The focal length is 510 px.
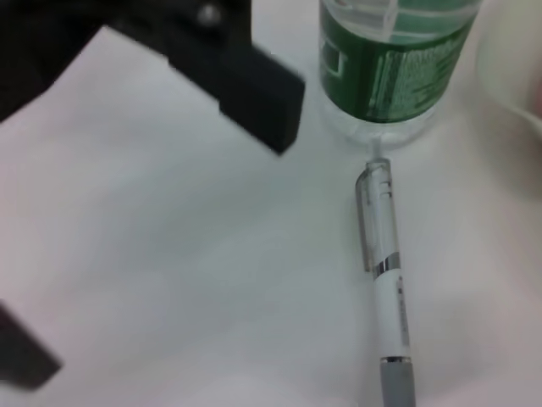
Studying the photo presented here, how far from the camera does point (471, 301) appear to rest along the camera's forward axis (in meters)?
0.224

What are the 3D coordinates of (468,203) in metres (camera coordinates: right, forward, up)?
(0.089, 0.240, 0.001)

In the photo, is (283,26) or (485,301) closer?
(485,301)

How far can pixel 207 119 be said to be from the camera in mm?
267

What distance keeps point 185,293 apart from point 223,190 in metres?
0.053

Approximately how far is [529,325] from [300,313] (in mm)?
97

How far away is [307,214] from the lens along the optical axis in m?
0.244

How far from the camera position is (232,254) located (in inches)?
9.46

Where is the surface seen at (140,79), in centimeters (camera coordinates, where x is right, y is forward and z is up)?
(-7.4, 27.8, 6.7)

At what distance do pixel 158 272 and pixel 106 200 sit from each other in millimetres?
47

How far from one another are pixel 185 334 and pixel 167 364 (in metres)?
0.014

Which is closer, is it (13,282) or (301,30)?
(13,282)

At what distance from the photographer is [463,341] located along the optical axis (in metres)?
0.219

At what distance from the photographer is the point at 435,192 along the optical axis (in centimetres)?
24.3

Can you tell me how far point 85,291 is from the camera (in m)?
0.240

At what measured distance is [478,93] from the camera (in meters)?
0.259

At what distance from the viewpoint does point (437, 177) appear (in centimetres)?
24.5

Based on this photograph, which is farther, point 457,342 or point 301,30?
point 301,30

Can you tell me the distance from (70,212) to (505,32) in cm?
21.2

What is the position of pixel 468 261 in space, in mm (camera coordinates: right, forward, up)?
(86, 230, -25)
